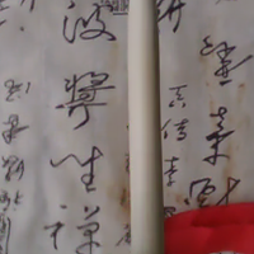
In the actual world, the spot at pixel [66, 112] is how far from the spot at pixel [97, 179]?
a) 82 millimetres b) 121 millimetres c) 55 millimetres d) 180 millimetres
c)
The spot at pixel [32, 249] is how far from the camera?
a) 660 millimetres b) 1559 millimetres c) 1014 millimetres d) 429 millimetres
d)
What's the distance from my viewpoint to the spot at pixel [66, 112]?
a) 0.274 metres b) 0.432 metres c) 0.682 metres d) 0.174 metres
b)
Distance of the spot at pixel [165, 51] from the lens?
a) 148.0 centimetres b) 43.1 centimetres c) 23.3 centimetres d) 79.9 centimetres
b)
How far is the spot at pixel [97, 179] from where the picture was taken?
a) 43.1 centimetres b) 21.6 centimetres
a)
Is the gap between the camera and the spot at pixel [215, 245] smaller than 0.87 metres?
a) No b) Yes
b)
